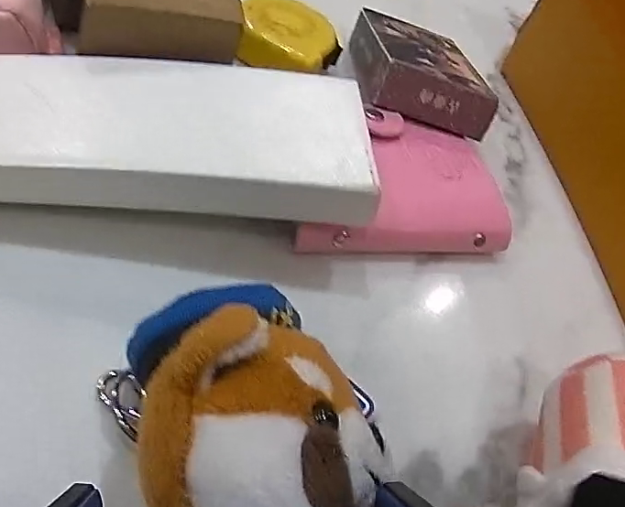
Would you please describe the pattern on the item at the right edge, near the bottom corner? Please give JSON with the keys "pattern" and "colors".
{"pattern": "stripes", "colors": ["pink", "white"]}

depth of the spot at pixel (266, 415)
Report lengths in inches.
5.3

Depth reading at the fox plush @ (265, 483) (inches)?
5.0

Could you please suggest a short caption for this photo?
Plush toy and small items on a tabletop

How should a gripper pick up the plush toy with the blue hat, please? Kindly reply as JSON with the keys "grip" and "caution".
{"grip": "gentle squeeze around the soft head", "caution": "avoid snagging the metal ring at its side"}

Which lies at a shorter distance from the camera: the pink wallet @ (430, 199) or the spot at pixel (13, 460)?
spot at pixel (13, 460)

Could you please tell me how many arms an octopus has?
Eight

